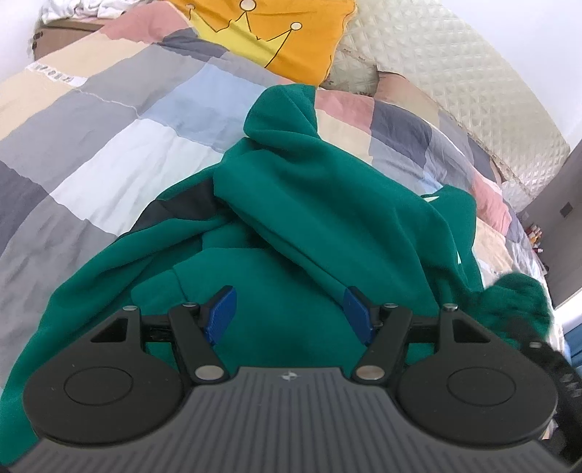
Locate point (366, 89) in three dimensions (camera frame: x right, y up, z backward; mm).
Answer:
(263, 488, -843)

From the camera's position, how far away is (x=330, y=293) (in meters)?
0.210

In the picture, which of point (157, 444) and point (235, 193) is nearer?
point (157, 444)

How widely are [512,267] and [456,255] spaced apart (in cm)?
62.1

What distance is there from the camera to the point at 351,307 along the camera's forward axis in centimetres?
13.2

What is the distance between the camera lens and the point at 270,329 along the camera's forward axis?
187 millimetres

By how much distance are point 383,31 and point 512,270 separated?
0.869m

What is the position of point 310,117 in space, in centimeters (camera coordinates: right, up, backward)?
(2.3, 13.3, -30.9)

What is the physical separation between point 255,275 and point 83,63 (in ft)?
1.804

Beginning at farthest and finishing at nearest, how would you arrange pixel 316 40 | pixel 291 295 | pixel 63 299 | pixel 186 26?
pixel 316 40 > pixel 186 26 > pixel 291 295 > pixel 63 299

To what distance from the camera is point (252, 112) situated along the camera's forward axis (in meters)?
0.303

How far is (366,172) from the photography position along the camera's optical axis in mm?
244

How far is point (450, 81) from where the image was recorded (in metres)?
0.762

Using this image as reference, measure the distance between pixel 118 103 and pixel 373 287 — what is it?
0.428 meters

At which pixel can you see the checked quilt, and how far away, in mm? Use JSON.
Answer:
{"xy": [109, 145], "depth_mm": 276}

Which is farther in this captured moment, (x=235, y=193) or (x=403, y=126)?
(x=403, y=126)

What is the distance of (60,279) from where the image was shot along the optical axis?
16.7cm

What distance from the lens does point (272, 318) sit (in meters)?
0.191
